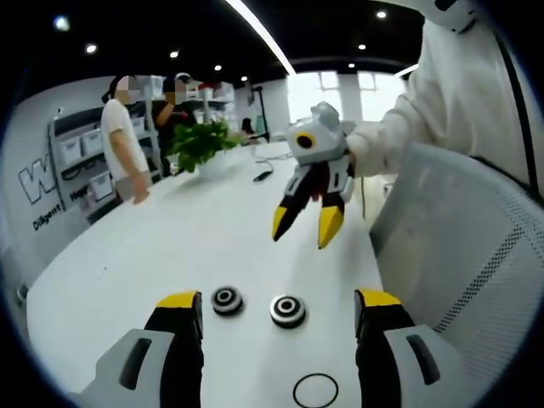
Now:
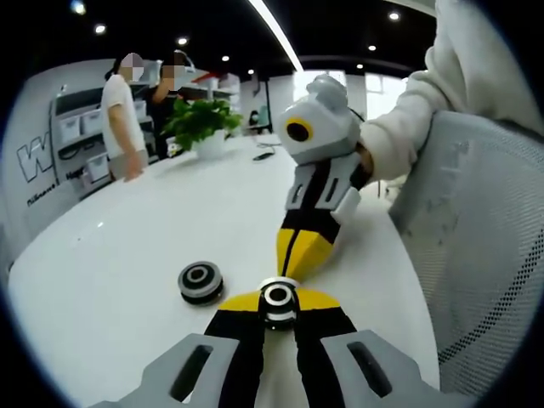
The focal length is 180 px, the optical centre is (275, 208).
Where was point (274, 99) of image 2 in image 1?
[268, 106]
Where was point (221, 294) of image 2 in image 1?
[242, 308]
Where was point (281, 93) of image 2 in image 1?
[275, 98]
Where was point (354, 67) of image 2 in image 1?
[346, 67]
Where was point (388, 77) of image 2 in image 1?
[381, 74]
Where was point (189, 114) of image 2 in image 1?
[190, 139]
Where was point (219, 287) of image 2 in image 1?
[240, 303]
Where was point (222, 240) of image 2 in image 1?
[236, 265]
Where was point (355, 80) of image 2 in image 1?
[348, 79]
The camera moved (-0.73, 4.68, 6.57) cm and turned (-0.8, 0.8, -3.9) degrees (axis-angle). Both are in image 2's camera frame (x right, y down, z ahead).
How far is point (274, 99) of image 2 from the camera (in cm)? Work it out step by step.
Match in image 1: (268, 106)
Lens distortion: too large to triangulate
Depth by eye ~ 446.5 cm
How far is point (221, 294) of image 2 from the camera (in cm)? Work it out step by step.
Match in image 1: (242, 308)
Lens distortion: too large to triangulate
Depth by eye ~ 14.4 cm
